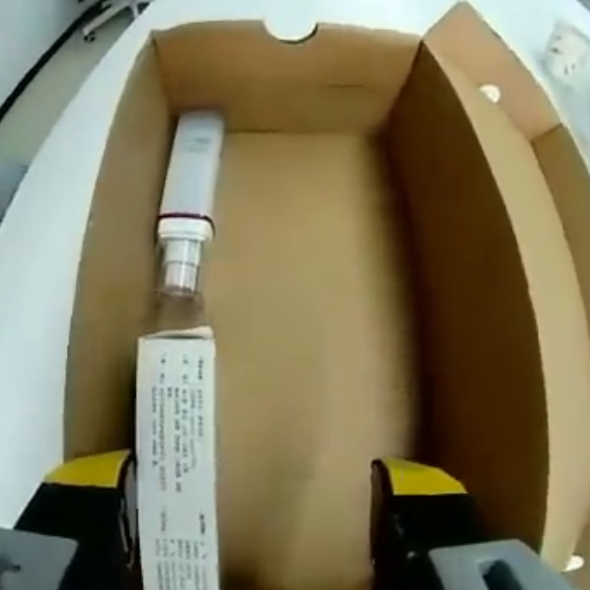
Query: Moving the white tube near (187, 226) away from the photo's centre by pushing: which side is the pusher on, right or left?
a. right b. left
Result: a.
Query: If a printed copy of the photo were rotated by 180 degrees once, where would the white tube be, right or left?
a. left b. right
Result: b.
